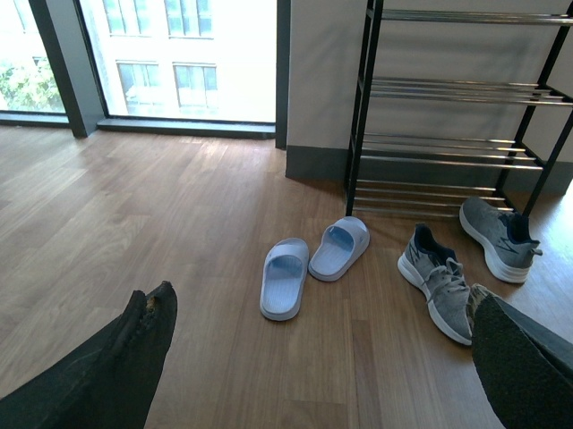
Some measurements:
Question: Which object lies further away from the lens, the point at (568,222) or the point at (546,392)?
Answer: The point at (568,222).

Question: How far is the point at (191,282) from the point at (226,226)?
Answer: 233 mm.

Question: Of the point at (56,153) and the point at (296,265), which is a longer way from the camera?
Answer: The point at (56,153).

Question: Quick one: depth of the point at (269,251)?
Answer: 901 mm.

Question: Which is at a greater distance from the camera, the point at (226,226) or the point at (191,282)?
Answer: The point at (226,226).

